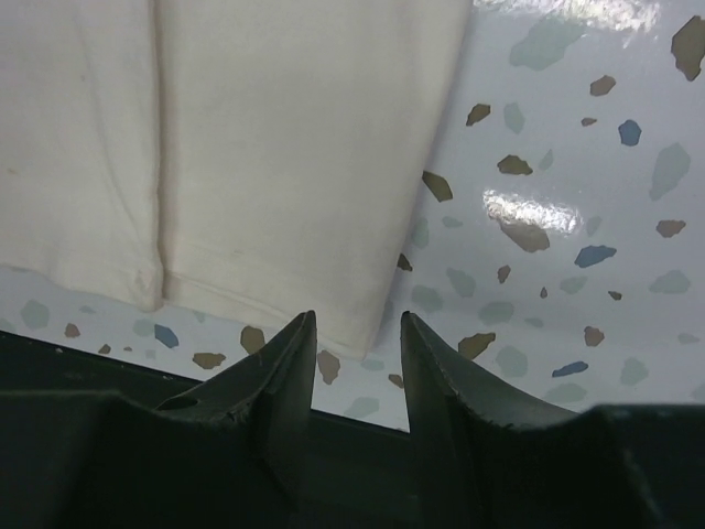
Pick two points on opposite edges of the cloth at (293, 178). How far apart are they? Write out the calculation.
Actual span: about 11.3 cm
Endpoints: (164, 178), (419, 178)
Span in pixels = 419 - 164 = 255 px
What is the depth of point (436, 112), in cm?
16.6
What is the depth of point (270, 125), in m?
0.177
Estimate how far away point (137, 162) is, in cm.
19.1
